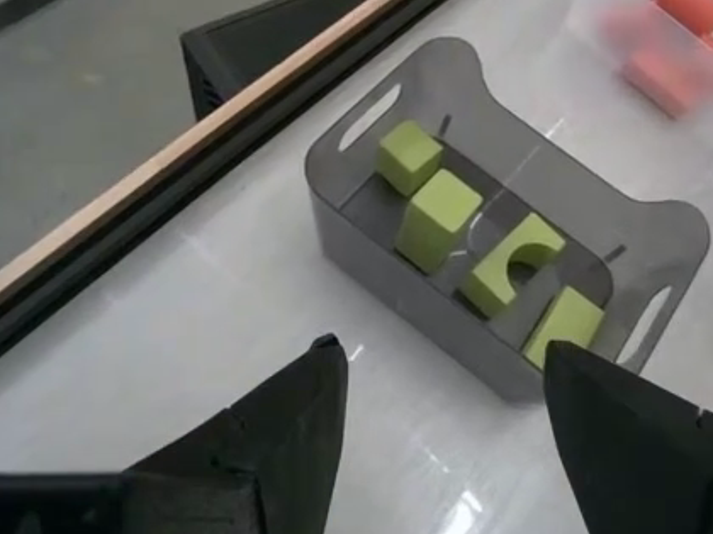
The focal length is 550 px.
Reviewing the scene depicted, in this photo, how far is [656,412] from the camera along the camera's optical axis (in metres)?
0.07

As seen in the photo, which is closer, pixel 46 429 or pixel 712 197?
pixel 46 429

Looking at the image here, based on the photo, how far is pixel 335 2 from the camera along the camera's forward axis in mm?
880

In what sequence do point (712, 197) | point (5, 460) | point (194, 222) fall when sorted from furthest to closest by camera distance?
point (712, 197)
point (194, 222)
point (5, 460)

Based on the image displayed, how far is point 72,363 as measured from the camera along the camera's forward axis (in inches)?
12.44

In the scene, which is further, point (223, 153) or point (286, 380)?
point (223, 153)

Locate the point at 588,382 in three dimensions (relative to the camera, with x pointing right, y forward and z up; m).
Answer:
(0.036, 0.083, -0.018)

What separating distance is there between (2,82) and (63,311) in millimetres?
1318

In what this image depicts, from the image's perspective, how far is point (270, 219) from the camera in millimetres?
357

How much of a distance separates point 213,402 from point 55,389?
0.08 meters

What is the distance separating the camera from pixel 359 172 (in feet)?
1.17

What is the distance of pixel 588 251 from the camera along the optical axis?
0.36 meters

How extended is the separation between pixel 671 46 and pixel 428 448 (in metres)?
0.37

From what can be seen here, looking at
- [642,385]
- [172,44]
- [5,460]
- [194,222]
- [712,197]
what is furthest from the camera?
[172,44]

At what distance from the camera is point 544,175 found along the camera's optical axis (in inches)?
13.63

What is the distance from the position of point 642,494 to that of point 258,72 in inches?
33.03

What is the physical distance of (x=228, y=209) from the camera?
1.171 ft

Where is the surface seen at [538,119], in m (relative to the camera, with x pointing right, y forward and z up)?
(0.139, 0.406, 0.112)

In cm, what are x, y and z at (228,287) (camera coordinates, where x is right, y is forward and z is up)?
(-7.7, 33.9, -1.2)

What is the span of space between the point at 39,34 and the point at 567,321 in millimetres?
1549

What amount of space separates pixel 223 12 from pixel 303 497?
63.64 inches

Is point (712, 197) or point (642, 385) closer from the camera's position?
point (642, 385)

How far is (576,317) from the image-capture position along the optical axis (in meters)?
0.32
